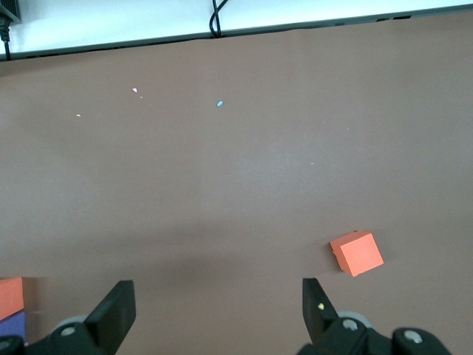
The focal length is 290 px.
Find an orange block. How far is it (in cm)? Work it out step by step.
Location: (355, 249)
Edges: (348, 233), (364, 271)
Apparent span = sqrt((364 - 348)**2 + (271 - 233)**2) = 41 px
Physical span ~ 7.3 cm
Depth = focal length * physical span / apparent span = 290 * 7.3 / 41 = 51.6 cm
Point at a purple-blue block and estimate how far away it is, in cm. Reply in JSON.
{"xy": [12, 325], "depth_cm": 53.0}
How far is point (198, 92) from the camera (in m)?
0.582
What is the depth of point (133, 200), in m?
0.570
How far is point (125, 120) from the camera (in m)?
0.578
